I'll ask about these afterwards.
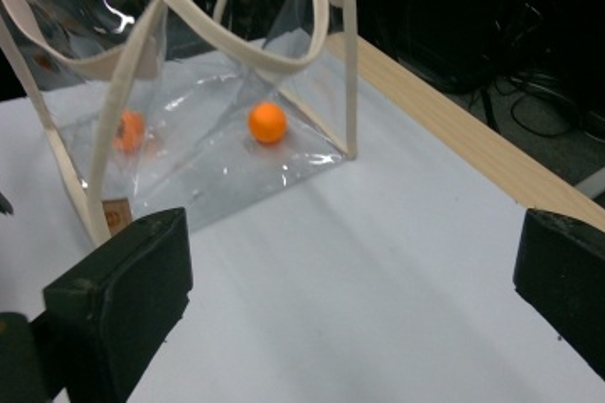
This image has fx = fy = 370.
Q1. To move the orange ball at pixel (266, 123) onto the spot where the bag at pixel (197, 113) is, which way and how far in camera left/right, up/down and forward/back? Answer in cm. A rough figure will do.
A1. left 9, up 2, forward 5

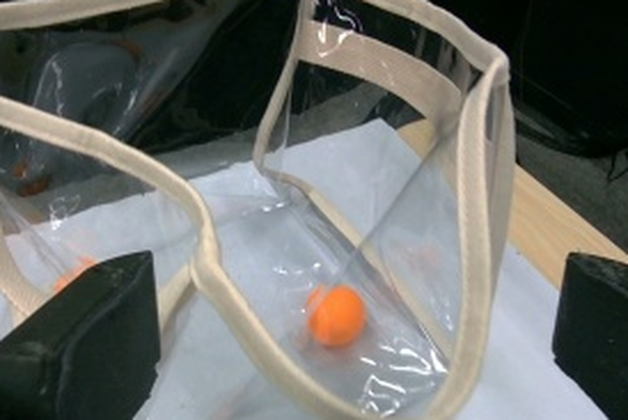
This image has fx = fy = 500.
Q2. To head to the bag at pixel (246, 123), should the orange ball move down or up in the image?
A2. up

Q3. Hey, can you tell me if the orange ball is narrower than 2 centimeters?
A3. No

